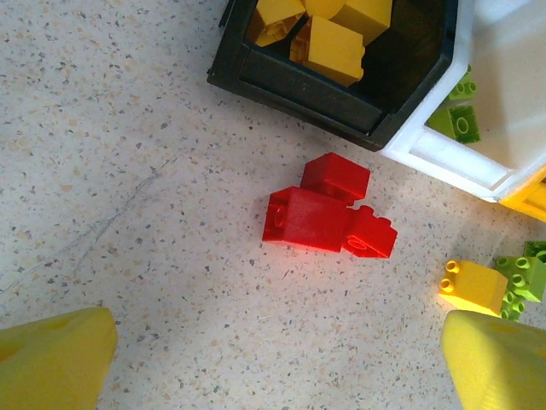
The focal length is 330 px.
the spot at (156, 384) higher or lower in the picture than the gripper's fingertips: lower
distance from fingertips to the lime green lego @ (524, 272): 0.27 meters
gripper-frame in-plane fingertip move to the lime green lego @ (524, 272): right 0.20 meters and down 0.10 meters
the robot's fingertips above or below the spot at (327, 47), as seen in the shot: below
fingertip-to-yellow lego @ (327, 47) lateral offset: right 0.03 meters
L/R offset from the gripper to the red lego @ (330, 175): right 0.03 meters
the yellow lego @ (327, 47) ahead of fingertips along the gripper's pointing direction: 0.16 meters
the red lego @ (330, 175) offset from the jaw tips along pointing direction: 0.12 meters
